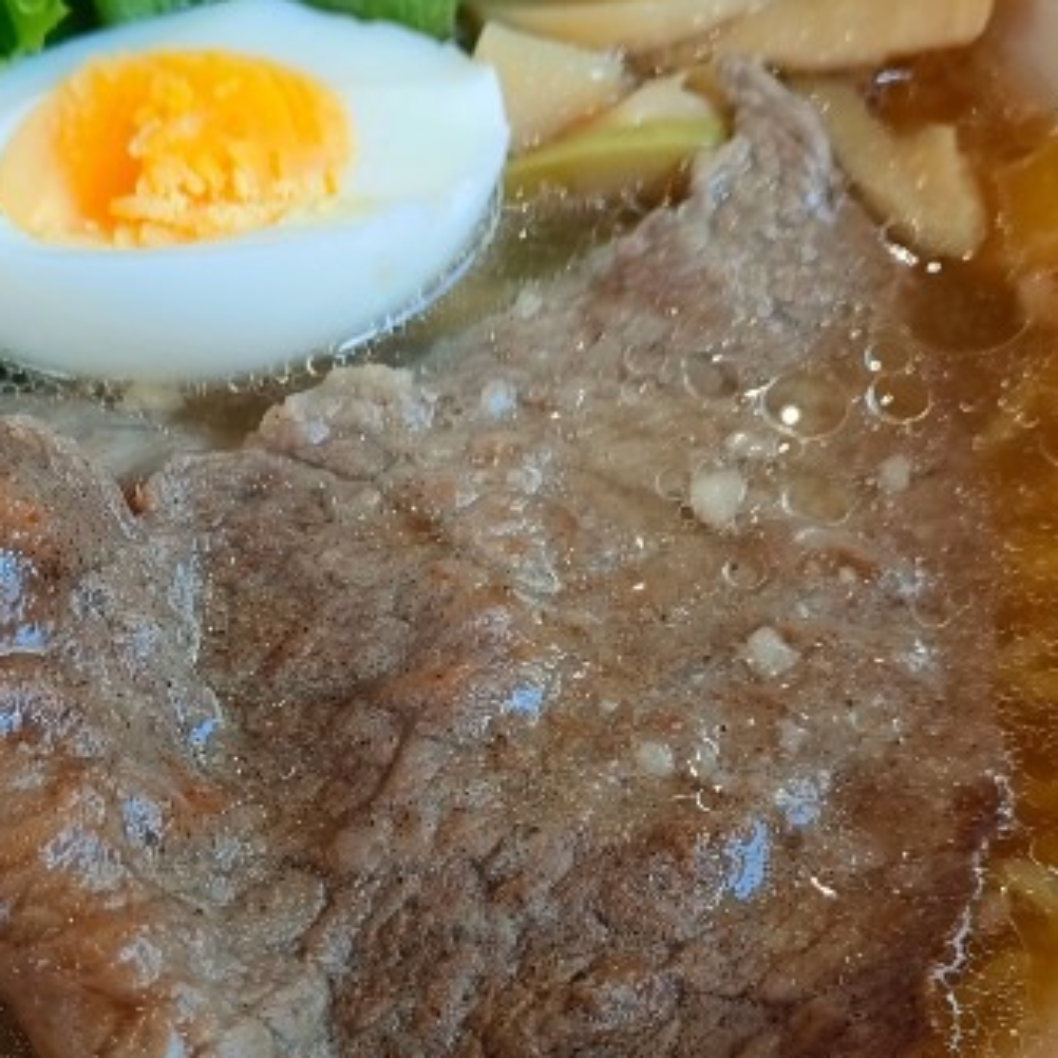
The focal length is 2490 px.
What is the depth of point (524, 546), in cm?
21.2
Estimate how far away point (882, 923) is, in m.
0.198
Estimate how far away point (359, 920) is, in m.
0.192
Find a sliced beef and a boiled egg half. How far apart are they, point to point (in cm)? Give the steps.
Sliced beef: pixel (457, 752), depth ~ 19.7 cm
Boiled egg half: pixel (201, 188), depth ~ 23.5 cm
Offset in the image plane ~ 5.8 cm
Depth offset = 23.5 - 19.7 = 3.8 cm
Total distance = sqrt(offset in the image plane**2 + depth offset**2) = sqrt(5.8**2 + 3.8**2) = 6.9 cm
